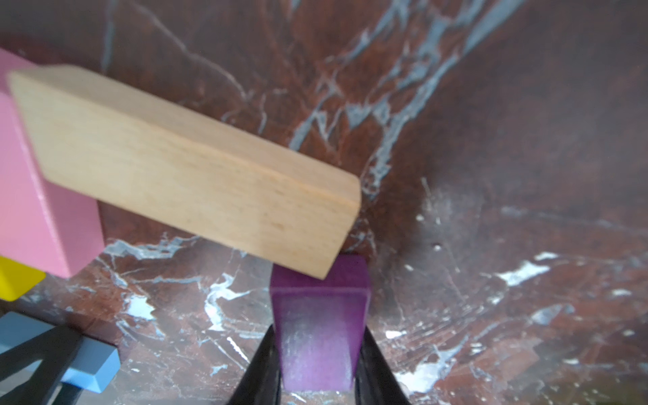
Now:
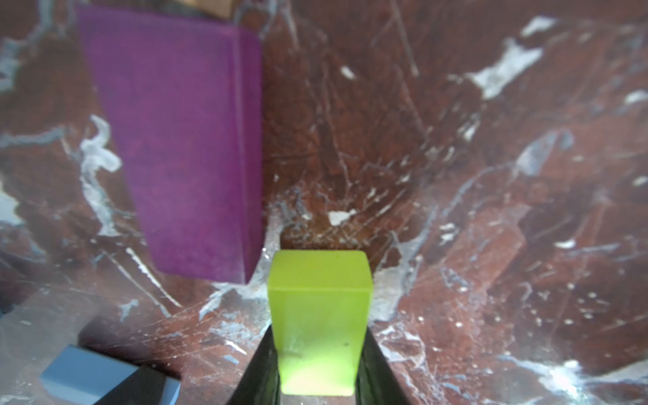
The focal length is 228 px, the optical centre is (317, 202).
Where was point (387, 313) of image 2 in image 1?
[425, 388]
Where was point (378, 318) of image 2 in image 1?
[417, 390]
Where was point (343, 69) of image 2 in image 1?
[406, 266]
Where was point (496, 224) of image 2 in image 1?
[516, 347]
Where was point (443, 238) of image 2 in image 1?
[473, 351]
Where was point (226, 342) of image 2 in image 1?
[291, 395]
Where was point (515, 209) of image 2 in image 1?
[530, 340]
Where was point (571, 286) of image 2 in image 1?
[577, 385]
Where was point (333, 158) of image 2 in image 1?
[393, 305]
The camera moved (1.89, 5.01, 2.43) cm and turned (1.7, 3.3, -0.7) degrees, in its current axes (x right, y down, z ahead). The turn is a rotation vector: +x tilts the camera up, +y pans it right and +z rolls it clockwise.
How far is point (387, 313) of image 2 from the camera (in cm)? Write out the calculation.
Same point in image 1: (425, 388)
Lens distortion: small, but non-square pixels can throw off triangulation
Estimated depth: about 8.9 cm
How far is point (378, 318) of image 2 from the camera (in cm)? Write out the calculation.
Same point in image 1: (417, 390)
Lens distortion: small, but non-square pixels can throw off triangulation
Estimated depth: about 9.1 cm
